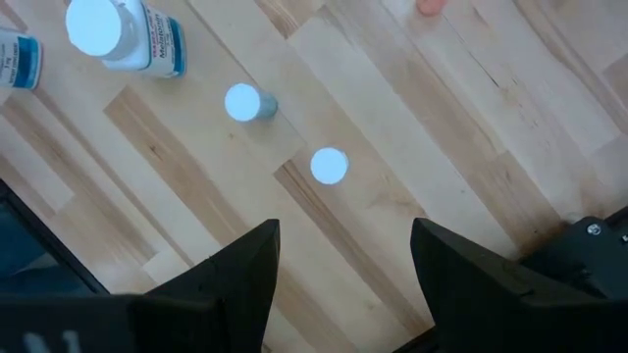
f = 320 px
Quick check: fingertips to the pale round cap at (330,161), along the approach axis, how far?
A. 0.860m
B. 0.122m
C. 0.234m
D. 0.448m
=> B. 0.122m
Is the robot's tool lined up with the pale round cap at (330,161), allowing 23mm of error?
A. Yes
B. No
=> A. Yes
